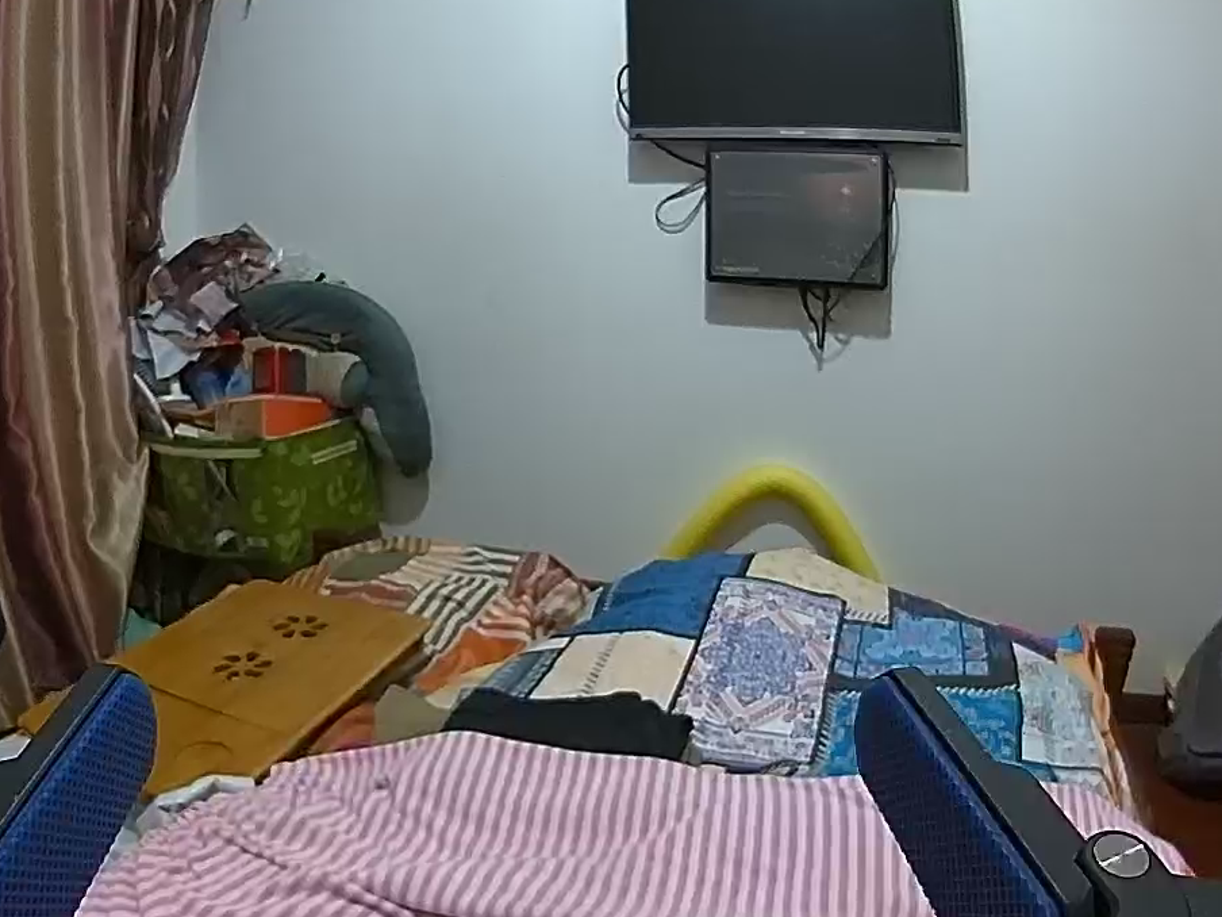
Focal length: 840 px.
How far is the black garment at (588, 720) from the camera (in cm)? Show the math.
Real size ~ 23.2 cm
Edges: (456, 709), (690, 729)
Size in the image = sqrt((690 - 456)**2 + (729 - 709)**2) = 235 px
Depth = focal length * real size / size in the image = 840 * 23.2 / 235 = 82.9 cm
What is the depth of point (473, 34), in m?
1.912
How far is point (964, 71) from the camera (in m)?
1.452
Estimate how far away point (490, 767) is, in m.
0.692
